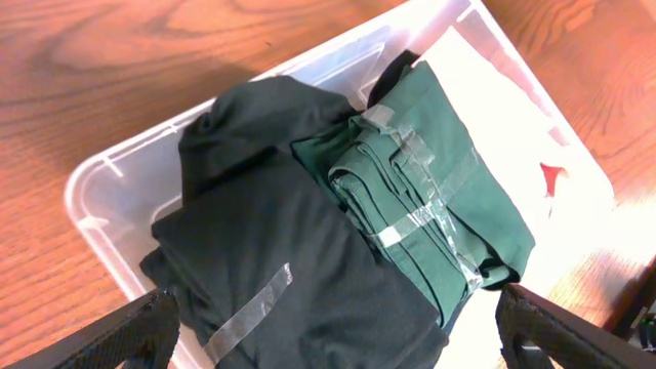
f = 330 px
- What's the difference between how far the surface at (209, 41) is and how far the surface at (183, 208) is from the camera? Round it. Answer in a sentence.
- That's about 7 in.
- distance from the surface at (209, 41) to the green garment near (431, 195)? Round it. Answer in a sentence.
- The distance is about 12 in.
- How far away does the surface at (260, 126) sit from the point where this was shot? Round it. Answer in a sentence.
- I'd say 9 in.
- How much larger is the depth of the surface at (275, 60) than that of the green garment near (431, 195)? Round it. Tell me briefly.
- About 6 in.
